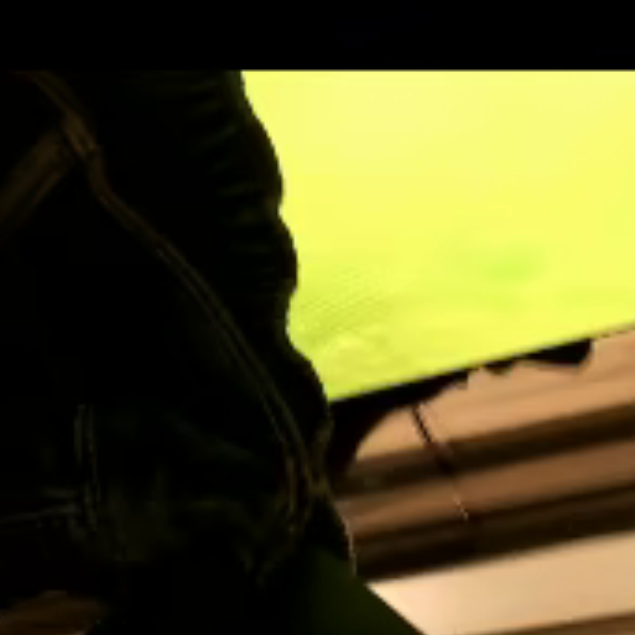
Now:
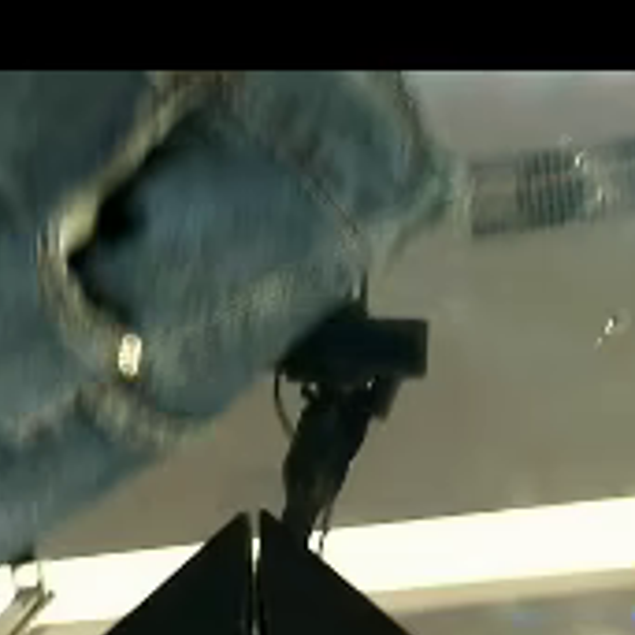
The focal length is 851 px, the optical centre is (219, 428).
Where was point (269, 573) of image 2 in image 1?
on the gripper
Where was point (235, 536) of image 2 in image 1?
on the gripper
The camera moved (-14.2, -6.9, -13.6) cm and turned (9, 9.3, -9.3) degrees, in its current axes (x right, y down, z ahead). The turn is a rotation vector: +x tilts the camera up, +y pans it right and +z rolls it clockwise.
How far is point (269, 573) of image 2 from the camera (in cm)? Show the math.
Same point in image 1: it moves with the camera, so can't triangulate
Depth by eye: about 13.6 cm
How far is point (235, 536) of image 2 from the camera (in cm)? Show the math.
Same point in image 1: it moves with the camera, so can't triangulate
Depth by eye: about 15.1 cm
